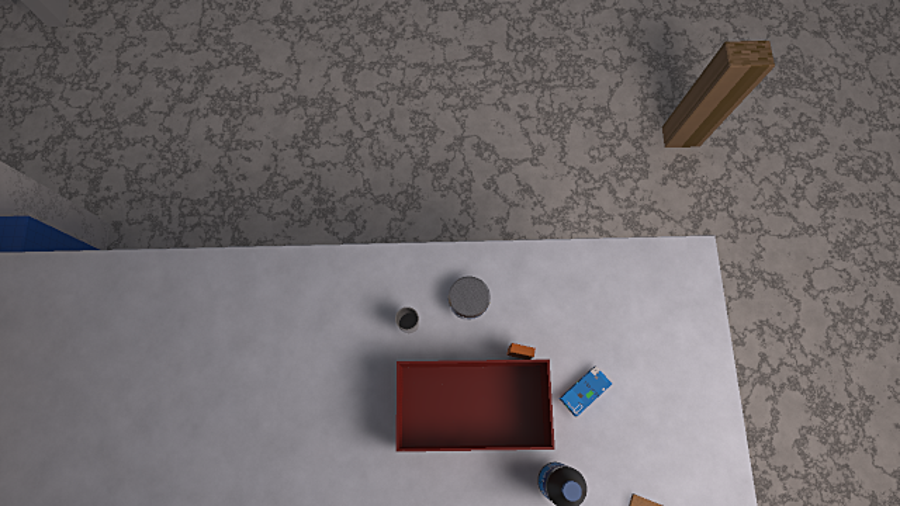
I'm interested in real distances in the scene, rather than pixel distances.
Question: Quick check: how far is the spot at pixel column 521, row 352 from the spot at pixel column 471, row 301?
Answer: ~5.6 in

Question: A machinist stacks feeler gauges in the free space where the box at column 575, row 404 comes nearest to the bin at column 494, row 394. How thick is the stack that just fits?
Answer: ~1.2 in

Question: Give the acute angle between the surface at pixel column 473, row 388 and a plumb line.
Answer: ~90 deg

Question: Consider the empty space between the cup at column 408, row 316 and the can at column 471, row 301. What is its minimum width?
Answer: ~2.6 in

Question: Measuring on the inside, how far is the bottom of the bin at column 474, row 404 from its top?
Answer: ~3.5 in

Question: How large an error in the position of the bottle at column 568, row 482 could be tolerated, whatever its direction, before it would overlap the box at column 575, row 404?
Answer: ~3.6 in

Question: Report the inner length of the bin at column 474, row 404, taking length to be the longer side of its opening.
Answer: ~10.7 in

